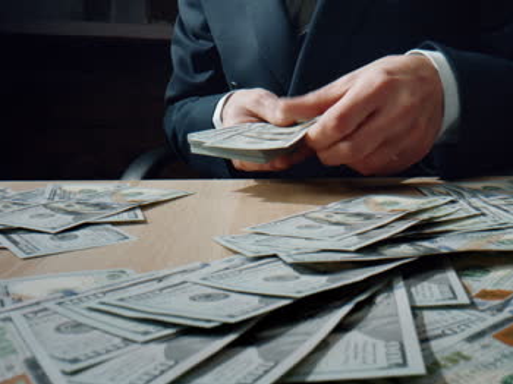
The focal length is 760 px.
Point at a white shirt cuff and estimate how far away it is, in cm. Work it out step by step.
Pixel: (447, 87)
Edge pixels: (434, 52), (455, 122)
Apparent span = sqrt((455 - 434)^2 + (122 - 52)^2) = 73 px
Physical span: about 5.4 cm
Distance = focal length * physical span / apparent span = 760 * 5.4 / 73 = 56.2 cm
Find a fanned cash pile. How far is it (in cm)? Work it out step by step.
Pixel: (249, 141)
Edge pixels: (189, 144), (302, 137)
Apparent span = sqrt((302 - 189)^2 + (144 - 137)^2) = 113 px
Physical span: about 7.8 cm
Distance = focal length * physical span / apparent span = 760 * 7.8 / 113 = 52.5 cm
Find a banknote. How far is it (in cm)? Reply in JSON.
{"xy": [452, 245], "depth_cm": 38.5}
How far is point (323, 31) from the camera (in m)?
0.65
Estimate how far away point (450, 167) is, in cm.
58.0
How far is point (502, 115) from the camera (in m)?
0.57
